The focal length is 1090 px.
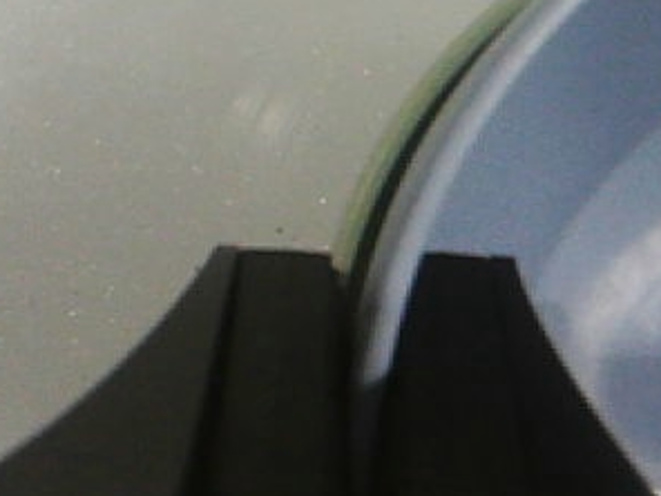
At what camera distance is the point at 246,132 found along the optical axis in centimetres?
19.3

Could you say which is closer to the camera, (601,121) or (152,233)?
(601,121)

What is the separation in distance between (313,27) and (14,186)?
58 millimetres

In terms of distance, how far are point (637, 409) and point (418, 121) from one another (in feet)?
0.18

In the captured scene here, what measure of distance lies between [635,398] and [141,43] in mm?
99

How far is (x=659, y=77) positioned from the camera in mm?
149

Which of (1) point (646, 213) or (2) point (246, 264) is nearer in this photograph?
(2) point (246, 264)

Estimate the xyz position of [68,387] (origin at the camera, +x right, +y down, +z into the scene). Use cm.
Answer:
(-4.4, 2.3, 19.4)

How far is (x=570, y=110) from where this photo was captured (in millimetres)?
147

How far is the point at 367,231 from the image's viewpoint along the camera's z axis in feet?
0.48

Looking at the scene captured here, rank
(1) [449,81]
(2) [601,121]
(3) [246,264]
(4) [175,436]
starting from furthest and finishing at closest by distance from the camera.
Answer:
(1) [449,81]
(2) [601,121]
(3) [246,264]
(4) [175,436]

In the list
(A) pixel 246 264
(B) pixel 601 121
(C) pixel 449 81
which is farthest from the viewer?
(C) pixel 449 81

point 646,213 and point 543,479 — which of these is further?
point 646,213

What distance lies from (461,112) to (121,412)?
5.3cm

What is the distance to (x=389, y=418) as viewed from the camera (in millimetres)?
94

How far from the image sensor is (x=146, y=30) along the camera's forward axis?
0.19 meters

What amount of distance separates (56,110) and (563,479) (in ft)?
0.42

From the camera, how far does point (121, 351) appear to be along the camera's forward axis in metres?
0.20

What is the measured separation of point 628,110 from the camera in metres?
0.15

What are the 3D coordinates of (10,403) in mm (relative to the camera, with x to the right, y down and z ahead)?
(-54, 25, 192)

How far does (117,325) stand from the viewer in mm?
194

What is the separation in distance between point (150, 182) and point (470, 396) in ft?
0.36

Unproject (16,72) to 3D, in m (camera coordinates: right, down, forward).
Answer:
(-0.053, -0.030, 0.185)
